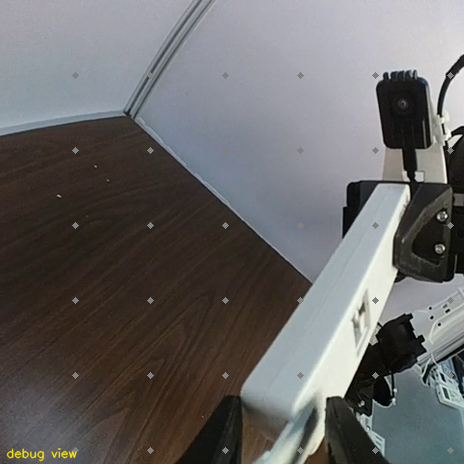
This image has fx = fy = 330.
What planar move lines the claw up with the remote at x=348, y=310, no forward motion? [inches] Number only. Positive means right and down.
+0.8, -0.9
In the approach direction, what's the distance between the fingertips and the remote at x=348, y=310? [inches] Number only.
0.9
